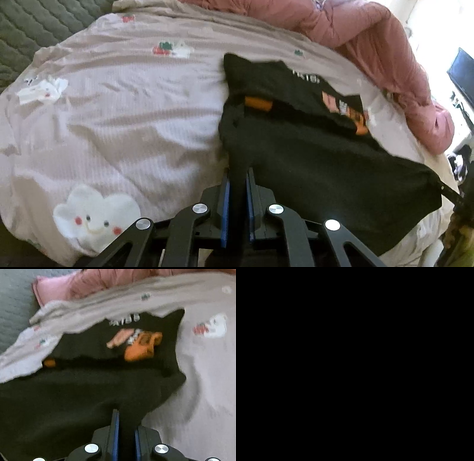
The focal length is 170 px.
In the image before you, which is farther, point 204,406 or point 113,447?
point 204,406

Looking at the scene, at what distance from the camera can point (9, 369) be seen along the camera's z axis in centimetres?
58.6

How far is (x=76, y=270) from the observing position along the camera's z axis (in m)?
1.25

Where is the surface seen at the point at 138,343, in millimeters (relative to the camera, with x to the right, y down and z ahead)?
(41, -44, 343)

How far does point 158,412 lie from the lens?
0.707 feet

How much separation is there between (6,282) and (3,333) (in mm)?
338

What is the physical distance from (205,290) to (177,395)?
0.42 m

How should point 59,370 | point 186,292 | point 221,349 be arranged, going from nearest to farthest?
point 221,349 → point 59,370 → point 186,292

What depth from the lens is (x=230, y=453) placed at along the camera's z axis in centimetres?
13.3

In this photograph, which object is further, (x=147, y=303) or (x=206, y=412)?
(x=147, y=303)

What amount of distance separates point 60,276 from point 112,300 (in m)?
0.75

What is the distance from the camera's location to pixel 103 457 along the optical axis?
73mm

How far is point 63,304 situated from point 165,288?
541 millimetres

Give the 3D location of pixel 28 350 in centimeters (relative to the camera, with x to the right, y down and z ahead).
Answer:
(-36.9, -6.5, 63.5)

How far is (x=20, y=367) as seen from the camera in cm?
54.5

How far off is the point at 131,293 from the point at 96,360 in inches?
16.82

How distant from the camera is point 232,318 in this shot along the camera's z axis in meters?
0.32

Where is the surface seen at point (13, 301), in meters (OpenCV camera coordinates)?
(-0.640, -0.395, 0.854)

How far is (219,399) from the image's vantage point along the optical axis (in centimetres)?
19.0

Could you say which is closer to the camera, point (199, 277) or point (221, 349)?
point (221, 349)

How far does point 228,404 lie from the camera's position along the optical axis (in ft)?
0.59

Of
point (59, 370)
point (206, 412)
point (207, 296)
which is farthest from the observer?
point (207, 296)

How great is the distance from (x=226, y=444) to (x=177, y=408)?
0.272ft
